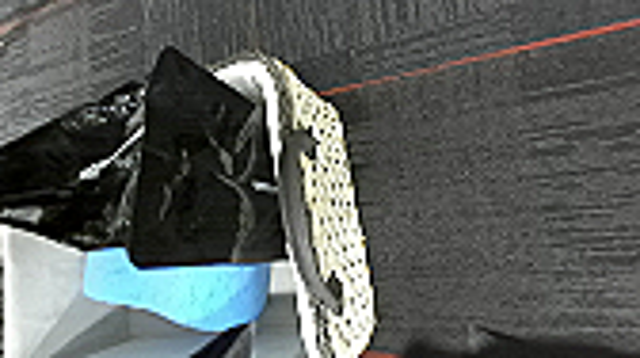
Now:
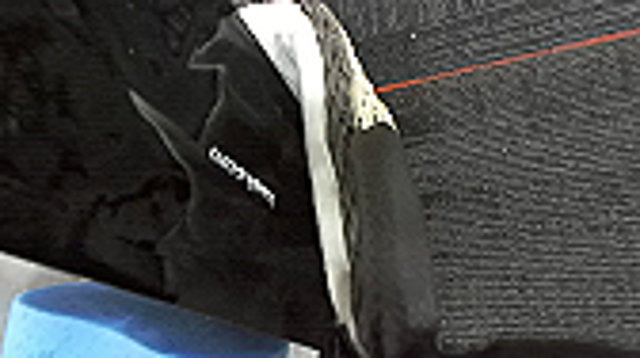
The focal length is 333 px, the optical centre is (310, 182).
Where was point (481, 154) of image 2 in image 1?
[393, 137]
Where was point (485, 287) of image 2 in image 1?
[394, 221]
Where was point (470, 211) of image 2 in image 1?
[385, 173]
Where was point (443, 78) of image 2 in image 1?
[371, 84]
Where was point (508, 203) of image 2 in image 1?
[408, 168]
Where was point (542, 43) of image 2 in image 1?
[431, 62]
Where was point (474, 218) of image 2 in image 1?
[388, 178]
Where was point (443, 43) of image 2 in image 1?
[371, 60]
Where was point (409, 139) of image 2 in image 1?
[350, 126]
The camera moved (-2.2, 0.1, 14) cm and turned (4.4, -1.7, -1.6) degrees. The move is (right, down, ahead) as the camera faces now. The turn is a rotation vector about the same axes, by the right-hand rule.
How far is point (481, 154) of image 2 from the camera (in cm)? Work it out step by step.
In image 1: (393, 137)
Lens distortion: small
Corrected for the turn = (393, 137) rotated by (-4.4, 1.7, 1.6) degrees = (404, 165)
Disparity in x = 404 - 481 = -77 px
Pixels from centre = 404 - 310 = 94 px
Depth = (focal length * move right - pixels from centre * move ahead) / disparity = (333 * (-2.2) - 94 * 14) / (-77) = (-732.6 - 1316) / (-77) = -2048.6 / (-77) = 26.6 cm
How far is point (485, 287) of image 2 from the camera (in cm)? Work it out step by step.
In image 1: (394, 221)
Lens distortion: small
Corrected for the turn = (394, 221) rotated by (-4.4, 1.7, 1.6) degrees = (404, 250)
Disparity in x = 404 - 485 = -81 px
Pixels from centre = 404 - 310 = 94 px
Depth = (focal length * move right - pixels from centre * move ahead) / disparity = (333 * (-2.2) - 94 * 14) / (-81) = (-732.6 - 1316) / (-81) = -2048.6 / (-81) = 25.3 cm
